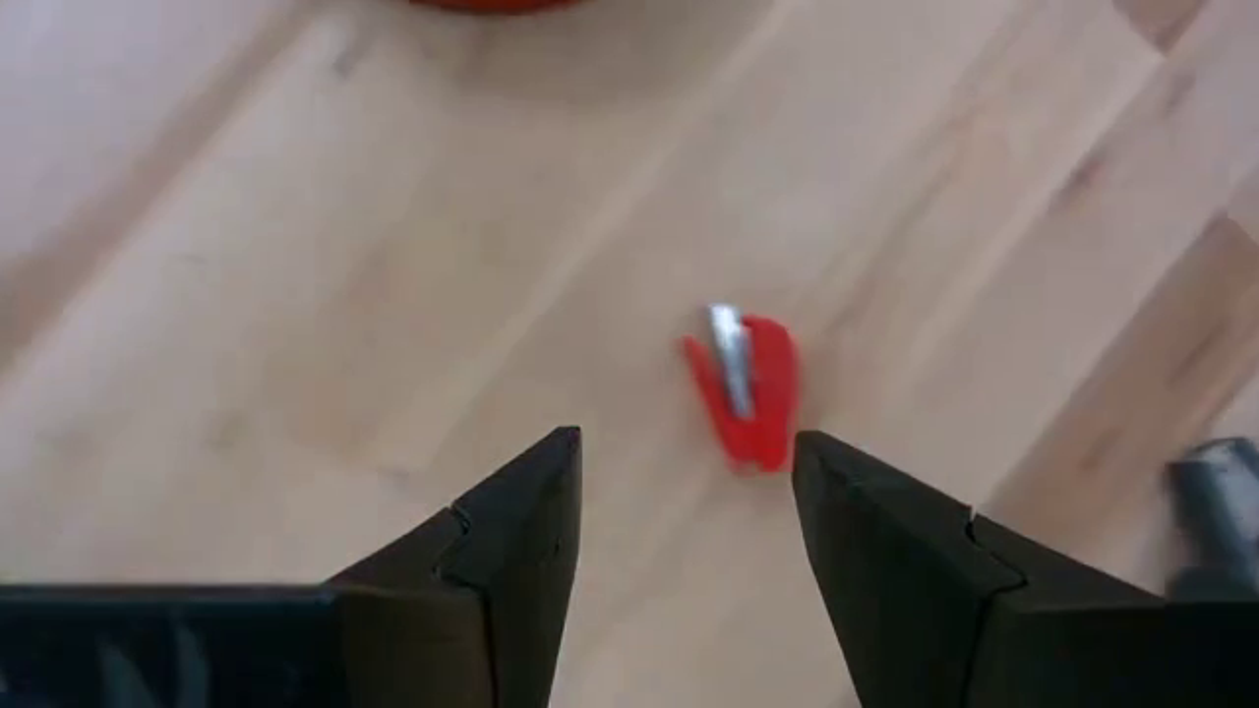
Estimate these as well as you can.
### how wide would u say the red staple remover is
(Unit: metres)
0.025 meters.

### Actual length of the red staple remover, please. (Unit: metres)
0.044 meters.

